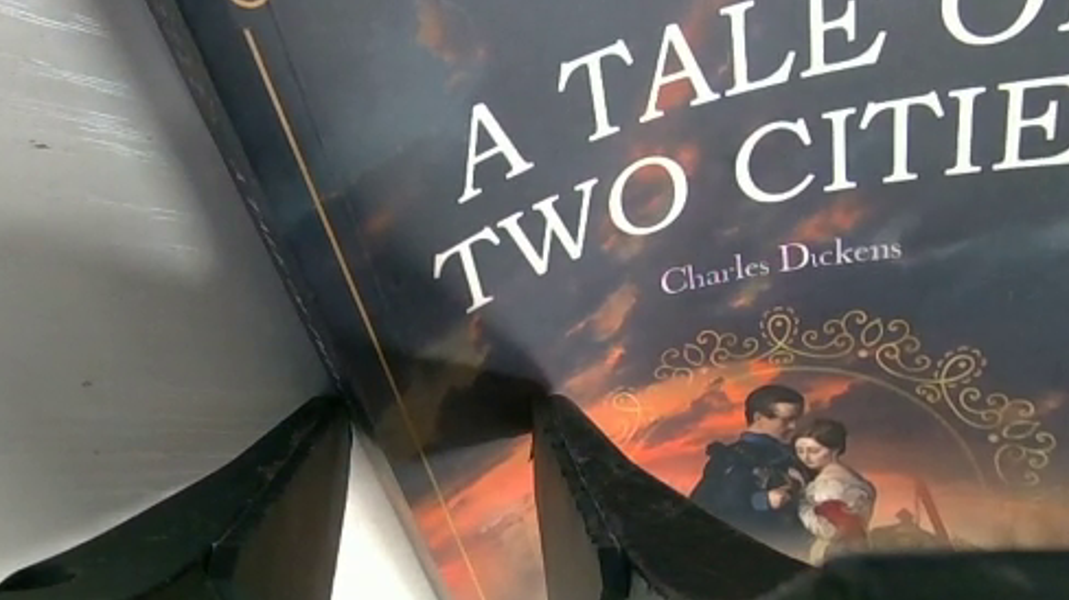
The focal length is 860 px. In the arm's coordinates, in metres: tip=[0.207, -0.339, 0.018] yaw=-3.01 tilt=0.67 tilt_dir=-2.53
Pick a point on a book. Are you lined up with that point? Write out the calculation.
Book: pixel (715, 110)
Going straight down, the gripper lands at: (436, 411)
Gap right in the picture ≈ 0.028 m
Gap up in the picture ≈ 0.057 m
Picture right, in the arm's axes = (cos(yaw), sin(yaw)) = (cos(-3.01), sin(-3.01)) = (-0.991, -0.131)
Picture up, in the arm's axes = (-sin(yaw), cos(yaw)) = (0.131, -0.991)
Move = gap right · picture right + gap up · picture up = 0.028 · (-0.991, -0.131) + 0.057 · (0.131, -0.991) = (-0.020, -0.060) m
Goal = tip + move = (0.207, -0.339) + (-0.020, -0.060) = (0.187, -0.399) m
Distance to move = √((-0.020)² + (-0.060)²) = 0.063 m
Lined up (within 0.02 m)? 0.063 ≥ 0.02, so no
